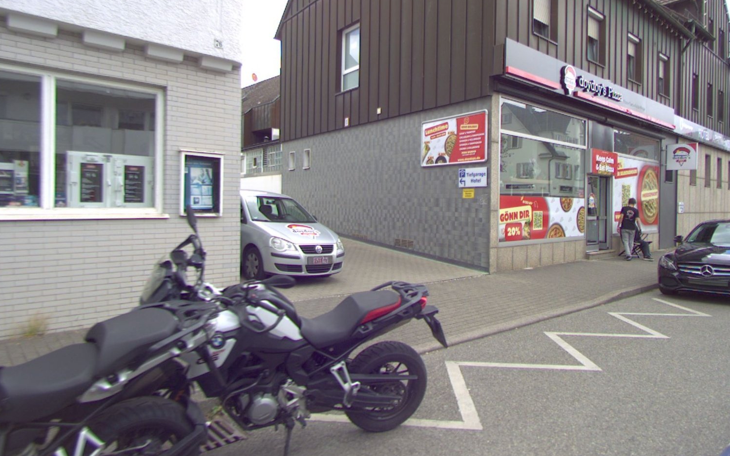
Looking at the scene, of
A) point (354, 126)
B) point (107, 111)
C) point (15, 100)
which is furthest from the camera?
point (354, 126)

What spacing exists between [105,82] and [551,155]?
547 inches

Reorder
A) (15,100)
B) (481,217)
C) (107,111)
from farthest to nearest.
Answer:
(481,217), (107,111), (15,100)

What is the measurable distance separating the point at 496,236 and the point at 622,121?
22.7 ft

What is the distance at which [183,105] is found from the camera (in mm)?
5804

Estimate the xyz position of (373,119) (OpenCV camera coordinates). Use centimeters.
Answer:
(24, -297, 1360)

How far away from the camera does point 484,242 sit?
10.5 m

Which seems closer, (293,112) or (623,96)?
(623,96)

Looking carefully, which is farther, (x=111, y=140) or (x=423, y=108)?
(x=423, y=108)

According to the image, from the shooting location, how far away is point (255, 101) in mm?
38632

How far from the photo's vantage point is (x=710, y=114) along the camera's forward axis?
68.0ft

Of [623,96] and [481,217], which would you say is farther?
[623,96]

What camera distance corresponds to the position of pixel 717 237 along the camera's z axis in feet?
34.8

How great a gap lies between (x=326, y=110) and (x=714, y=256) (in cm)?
1094

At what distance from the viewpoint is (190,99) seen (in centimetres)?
584

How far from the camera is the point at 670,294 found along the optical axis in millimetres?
9251

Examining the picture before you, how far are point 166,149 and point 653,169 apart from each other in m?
16.4

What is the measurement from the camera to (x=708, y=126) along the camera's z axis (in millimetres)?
19724

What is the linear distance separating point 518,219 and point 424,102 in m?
3.51

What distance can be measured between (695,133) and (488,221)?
44.0ft

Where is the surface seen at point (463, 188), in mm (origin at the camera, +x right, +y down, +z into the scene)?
(2196, -853, 10904)

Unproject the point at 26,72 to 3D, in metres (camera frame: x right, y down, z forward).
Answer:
(-3.44, -1.52, 4.79)

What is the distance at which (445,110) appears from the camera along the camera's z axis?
37.0 ft
